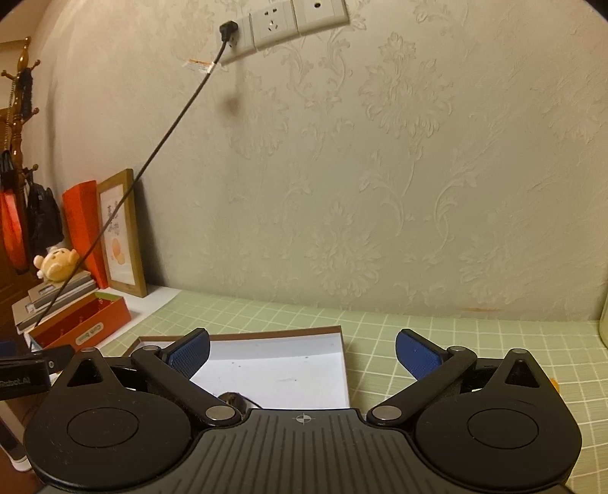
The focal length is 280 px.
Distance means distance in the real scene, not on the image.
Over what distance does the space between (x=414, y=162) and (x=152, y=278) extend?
0.762 m

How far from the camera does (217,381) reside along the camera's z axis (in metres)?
0.355

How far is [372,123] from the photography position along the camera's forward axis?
0.378m

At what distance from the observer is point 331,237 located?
47.8 cm

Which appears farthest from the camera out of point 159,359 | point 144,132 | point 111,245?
point 111,245

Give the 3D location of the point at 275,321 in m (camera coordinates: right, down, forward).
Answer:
(-0.048, 0.102, 0.479)

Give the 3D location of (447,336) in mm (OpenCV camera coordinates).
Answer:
(209, 108, 367)

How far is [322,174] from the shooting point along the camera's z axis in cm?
44.3

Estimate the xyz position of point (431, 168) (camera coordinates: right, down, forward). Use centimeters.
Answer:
(18.5, -13.5, 36.6)

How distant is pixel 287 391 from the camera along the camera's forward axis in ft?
1.069

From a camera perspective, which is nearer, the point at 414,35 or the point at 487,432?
the point at 487,432

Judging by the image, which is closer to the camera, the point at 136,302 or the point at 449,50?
the point at 449,50

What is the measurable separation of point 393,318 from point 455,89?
0.366 metres

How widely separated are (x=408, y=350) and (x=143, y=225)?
2.583 feet

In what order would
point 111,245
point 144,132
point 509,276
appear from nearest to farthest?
point 509,276, point 144,132, point 111,245

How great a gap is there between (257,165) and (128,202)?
1.287 ft

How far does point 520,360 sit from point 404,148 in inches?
14.56

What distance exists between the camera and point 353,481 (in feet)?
0.125

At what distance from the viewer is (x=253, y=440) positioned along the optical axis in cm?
4.9

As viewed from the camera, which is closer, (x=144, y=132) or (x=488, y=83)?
(x=488, y=83)

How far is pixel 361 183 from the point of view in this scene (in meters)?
0.422

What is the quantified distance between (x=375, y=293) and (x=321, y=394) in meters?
0.220

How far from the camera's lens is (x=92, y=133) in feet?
2.320
